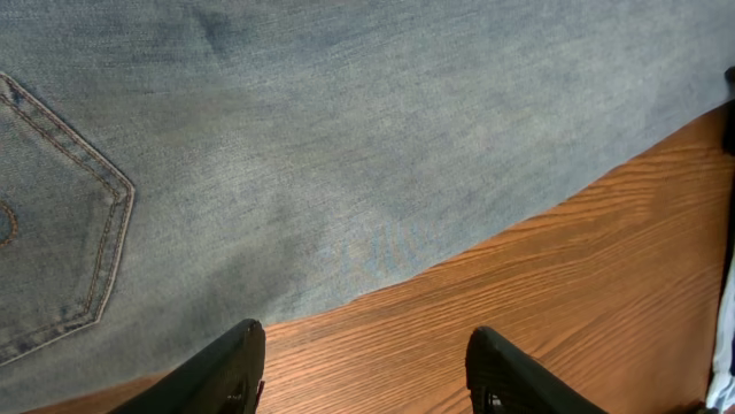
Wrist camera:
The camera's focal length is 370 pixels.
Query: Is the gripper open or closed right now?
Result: The gripper is open, with a wide gap between its two fingers.
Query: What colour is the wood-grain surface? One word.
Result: Brown
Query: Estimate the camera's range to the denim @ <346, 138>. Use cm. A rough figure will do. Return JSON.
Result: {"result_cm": 24}
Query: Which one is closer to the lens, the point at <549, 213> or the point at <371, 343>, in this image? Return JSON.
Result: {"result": "point at <371, 343>"}
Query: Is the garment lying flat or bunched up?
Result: It's lying mostly flat on the surface.
